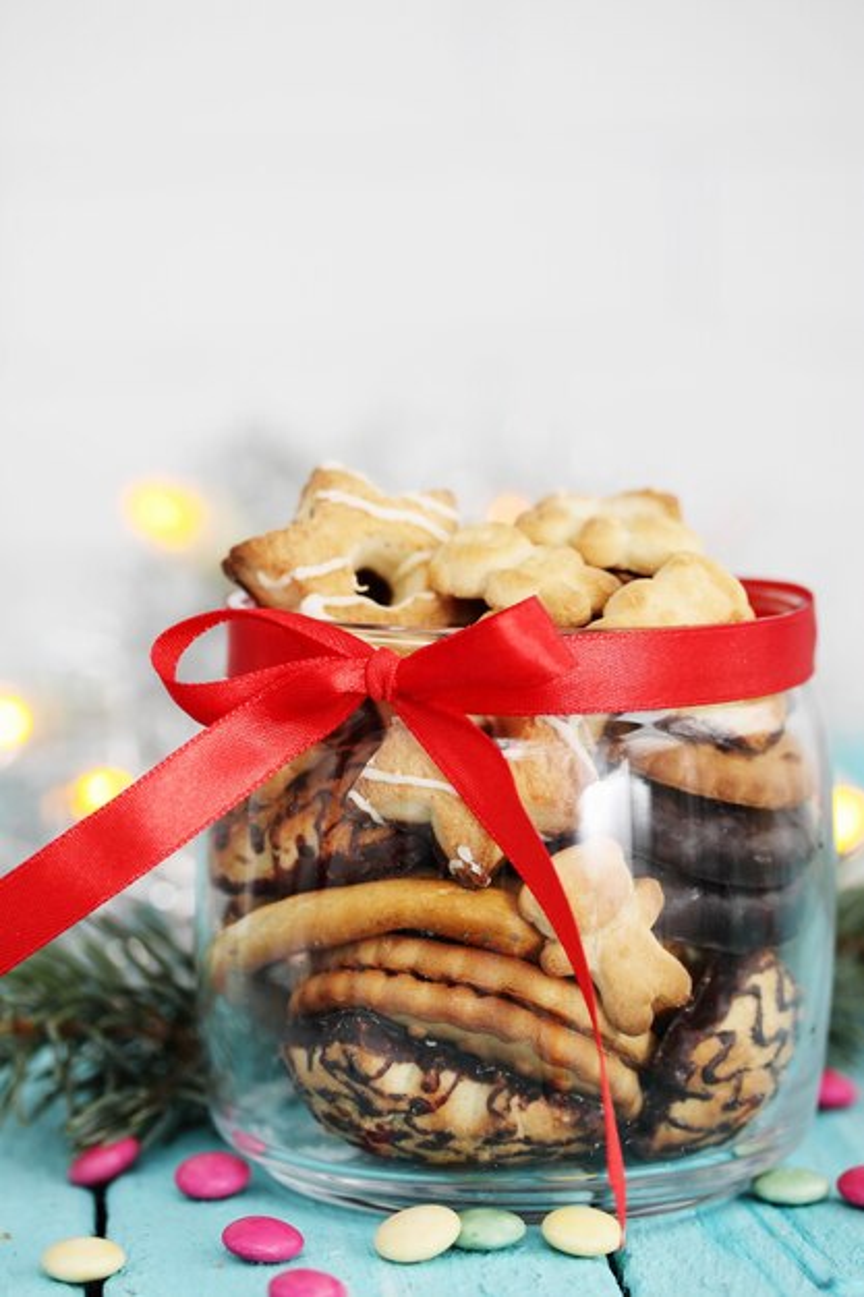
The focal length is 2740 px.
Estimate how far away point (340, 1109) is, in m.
0.49
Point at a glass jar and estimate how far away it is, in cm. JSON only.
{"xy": [485, 995], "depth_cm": 48.1}
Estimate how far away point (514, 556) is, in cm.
50.1
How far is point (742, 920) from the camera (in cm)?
50.0
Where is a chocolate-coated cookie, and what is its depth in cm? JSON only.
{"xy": [432, 1097], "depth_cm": 48.4}
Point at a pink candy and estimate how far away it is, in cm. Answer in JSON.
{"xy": [262, 1240], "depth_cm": 49.2}
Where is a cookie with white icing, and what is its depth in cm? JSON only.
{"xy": [446, 811], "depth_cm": 48.1}
